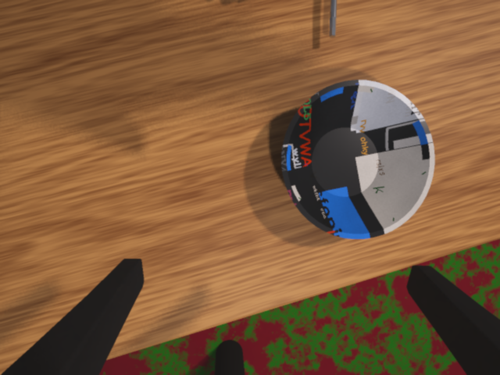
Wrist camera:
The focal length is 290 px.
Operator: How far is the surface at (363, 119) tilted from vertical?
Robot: ~47 degrees
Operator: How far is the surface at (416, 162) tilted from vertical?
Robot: ~45 degrees
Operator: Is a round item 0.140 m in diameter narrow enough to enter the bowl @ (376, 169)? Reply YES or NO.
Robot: NO
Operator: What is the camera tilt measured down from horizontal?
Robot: ~85 degrees
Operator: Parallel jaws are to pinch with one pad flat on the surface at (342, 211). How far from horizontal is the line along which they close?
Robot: ~46 degrees
